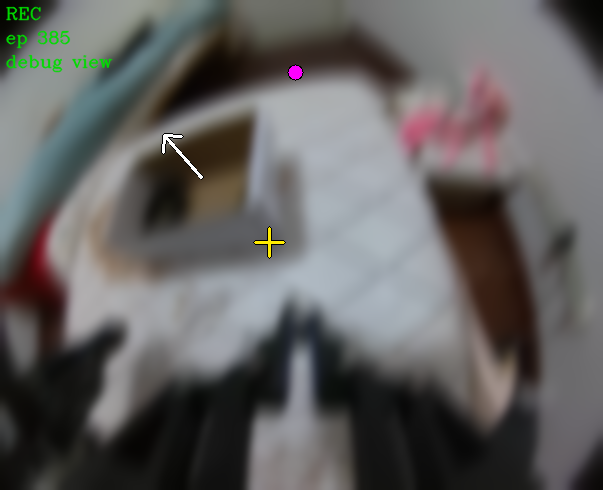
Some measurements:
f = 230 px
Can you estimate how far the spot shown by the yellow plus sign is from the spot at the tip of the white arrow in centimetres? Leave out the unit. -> 34.7
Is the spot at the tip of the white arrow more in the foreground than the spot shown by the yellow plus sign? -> No.
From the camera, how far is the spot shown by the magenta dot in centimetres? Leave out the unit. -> 112.9
